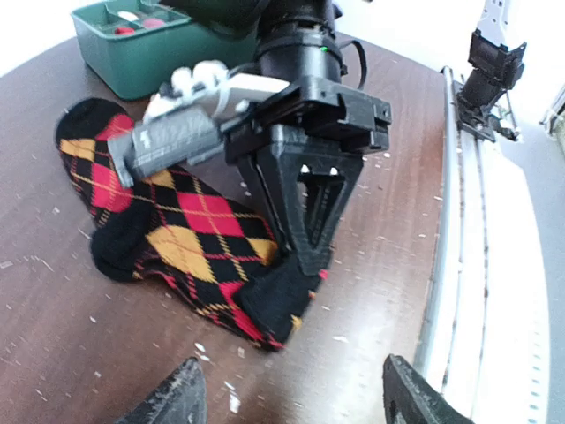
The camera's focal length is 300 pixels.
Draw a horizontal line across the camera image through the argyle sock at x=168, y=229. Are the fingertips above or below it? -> below
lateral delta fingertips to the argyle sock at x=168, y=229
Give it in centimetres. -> left by 8.5
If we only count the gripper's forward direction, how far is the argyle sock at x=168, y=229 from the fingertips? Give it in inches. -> 4.1
